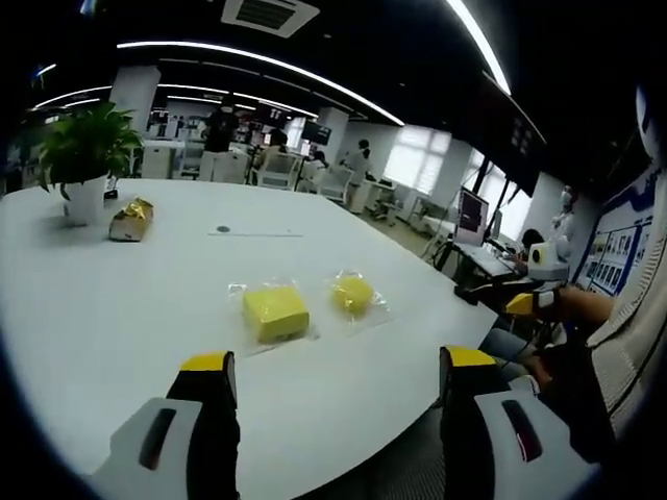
Do you think the point at [385, 240] or the round block at pixel [353, 295] is closer to the camera?
It looks like the round block at pixel [353, 295] is nearer.
What is the depth value of the square block at pixel [275, 313]?
It's about 30.1 centimeters away.
Length of the straight line joining the square block at pixel [275, 313] and the round block at pixel [353, 295]?
16.6 centimeters
Looking at this photo, what's the depth of the point at [184, 109]?
The point at [184, 109] sits about 381.4 centimeters away.
what depth is the point at [412, 153] at
Depth: 516.7 centimeters.
If I drew a straight line from the point at [376, 168] to the point at [257, 346], how long would it be?
It's about 628.1 centimeters.
The point at [376, 168] — depth?
It's roughly 592.3 centimeters from the lens.
